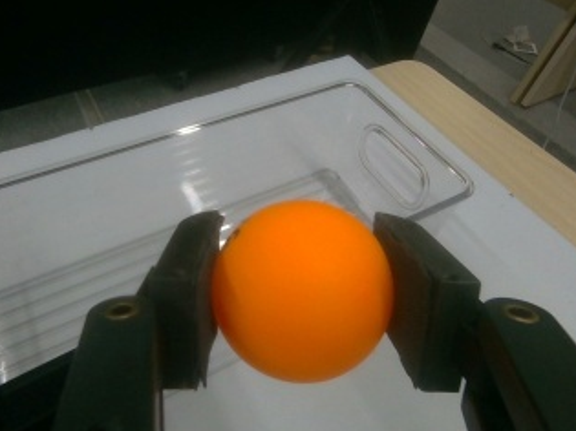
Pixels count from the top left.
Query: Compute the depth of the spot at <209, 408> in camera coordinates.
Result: Looks like 7.3 in.
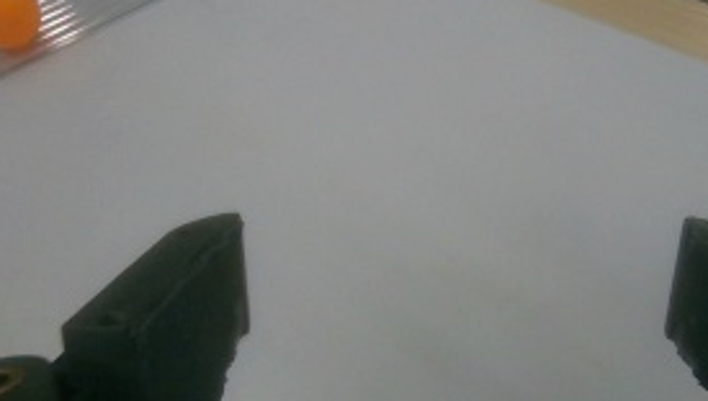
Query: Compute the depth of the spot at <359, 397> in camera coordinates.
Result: Looks like 7.4 in.
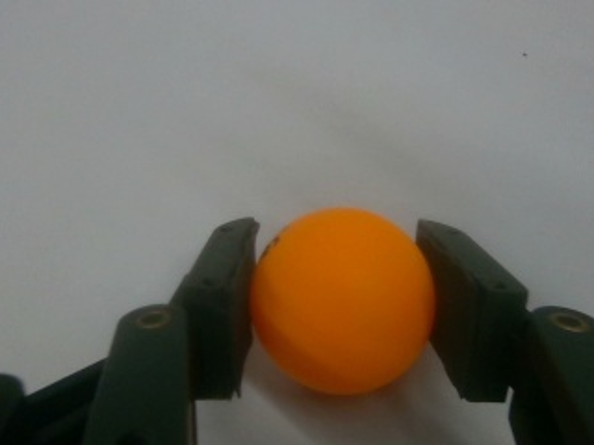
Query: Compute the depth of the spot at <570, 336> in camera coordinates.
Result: Looks like 2.4 in.
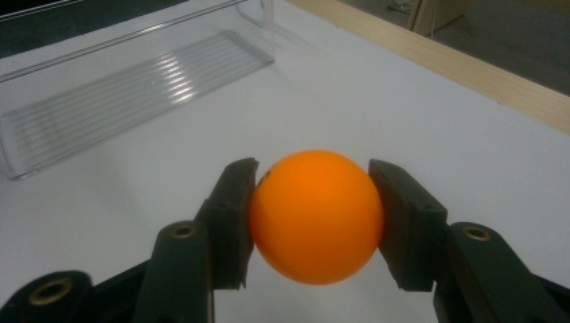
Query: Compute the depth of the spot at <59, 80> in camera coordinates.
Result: Looks like 11.6 in.
